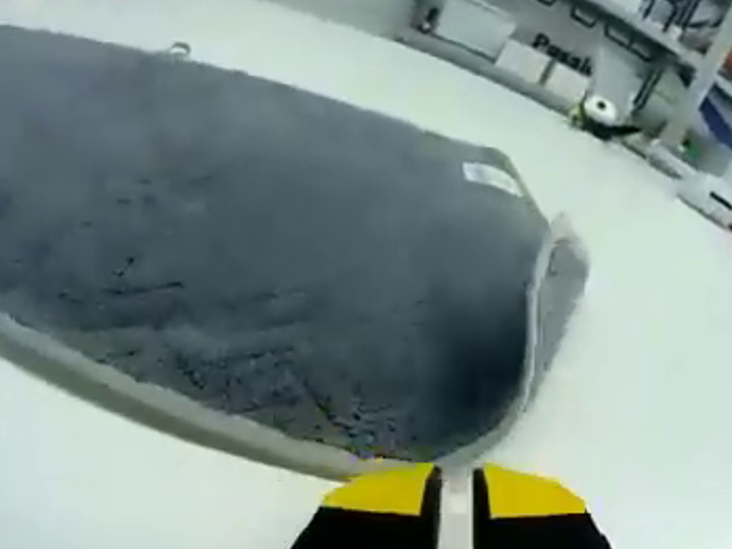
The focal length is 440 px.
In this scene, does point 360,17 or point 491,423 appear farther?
point 360,17

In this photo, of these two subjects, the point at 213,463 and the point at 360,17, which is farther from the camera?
the point at 360,17

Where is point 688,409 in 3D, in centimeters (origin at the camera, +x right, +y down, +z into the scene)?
(17.4, 7.7, 19.0)

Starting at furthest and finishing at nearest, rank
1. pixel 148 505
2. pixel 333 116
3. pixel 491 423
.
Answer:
pixel 333 116 → pixel 491 423 → pixel 148 505

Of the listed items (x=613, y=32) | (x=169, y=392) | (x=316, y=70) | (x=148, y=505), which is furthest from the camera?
(x=613, y=32)

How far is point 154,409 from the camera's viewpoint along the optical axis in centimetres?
11.8

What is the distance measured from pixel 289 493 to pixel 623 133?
984 mm

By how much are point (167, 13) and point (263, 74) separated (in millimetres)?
330

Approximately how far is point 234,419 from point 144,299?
2.11 inches

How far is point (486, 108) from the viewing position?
636 millimetres

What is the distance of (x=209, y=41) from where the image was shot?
0.470 metres

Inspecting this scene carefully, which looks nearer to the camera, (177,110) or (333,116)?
(177,110)

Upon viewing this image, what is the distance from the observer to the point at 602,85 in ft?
4.185

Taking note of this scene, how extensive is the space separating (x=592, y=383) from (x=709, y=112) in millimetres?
3148

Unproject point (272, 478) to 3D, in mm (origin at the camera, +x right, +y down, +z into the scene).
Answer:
(-28, 57, 115)

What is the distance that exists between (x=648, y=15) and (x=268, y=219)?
2.930 m

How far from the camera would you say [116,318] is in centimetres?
13.0

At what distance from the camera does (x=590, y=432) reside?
16.1cm

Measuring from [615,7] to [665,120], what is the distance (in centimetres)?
109.3

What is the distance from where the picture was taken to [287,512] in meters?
0.108

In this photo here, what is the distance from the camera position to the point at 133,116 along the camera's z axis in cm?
24.1

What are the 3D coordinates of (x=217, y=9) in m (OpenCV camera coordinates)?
(-0.294, -0.477, 0.683)

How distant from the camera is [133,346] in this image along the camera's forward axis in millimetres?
126
